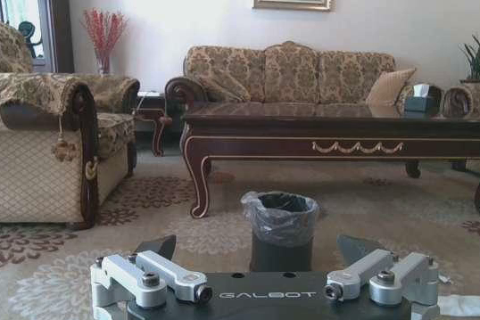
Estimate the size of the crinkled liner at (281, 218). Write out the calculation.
Actual size ≈ 24.5 cm
Edge pixels: (244, 211), (314, 225)
Size in the image = sqrt((314 - 244)^2 + (225 - 211)^2) = 71 px
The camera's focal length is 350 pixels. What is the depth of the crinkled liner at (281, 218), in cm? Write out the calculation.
Depth = focal length * actual size / size in the image = 350 * 24.5 / 71 = 120.8 cm
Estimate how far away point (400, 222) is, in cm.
172.3
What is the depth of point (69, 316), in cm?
100.1
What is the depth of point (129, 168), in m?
2.311
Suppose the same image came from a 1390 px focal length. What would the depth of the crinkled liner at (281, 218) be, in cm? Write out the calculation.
Depth = focal length * actual size / size in the image = 1390 * 24.5 / 71 = 479.6 cm
